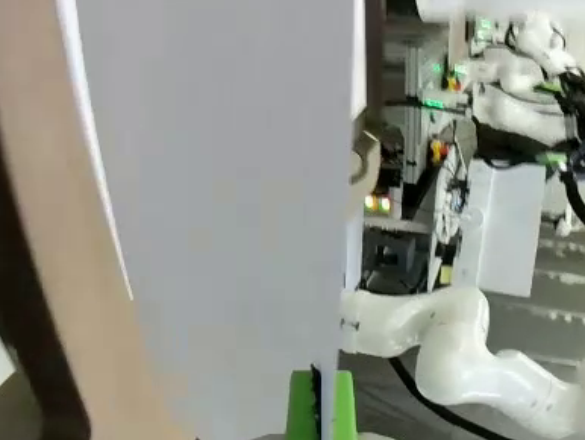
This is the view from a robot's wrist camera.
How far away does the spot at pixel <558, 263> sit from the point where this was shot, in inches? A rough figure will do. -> 212
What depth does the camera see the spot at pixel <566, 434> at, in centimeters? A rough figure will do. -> 86
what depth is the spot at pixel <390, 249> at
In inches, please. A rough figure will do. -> 129
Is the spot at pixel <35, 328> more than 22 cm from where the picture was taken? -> yep
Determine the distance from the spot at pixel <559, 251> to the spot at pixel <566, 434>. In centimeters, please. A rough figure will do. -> 526
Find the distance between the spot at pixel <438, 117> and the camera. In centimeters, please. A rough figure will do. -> 231
